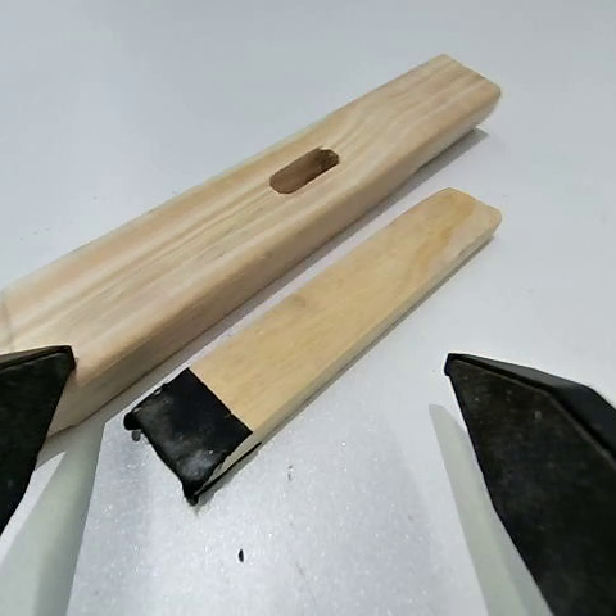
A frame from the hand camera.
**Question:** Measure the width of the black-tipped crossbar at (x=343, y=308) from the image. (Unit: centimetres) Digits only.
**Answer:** 2.9

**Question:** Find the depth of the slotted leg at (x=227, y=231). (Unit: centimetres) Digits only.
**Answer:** 13.1

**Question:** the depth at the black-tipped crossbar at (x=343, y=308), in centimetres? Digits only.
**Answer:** 12.4

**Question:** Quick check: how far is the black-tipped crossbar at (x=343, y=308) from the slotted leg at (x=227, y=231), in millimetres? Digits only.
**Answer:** 46

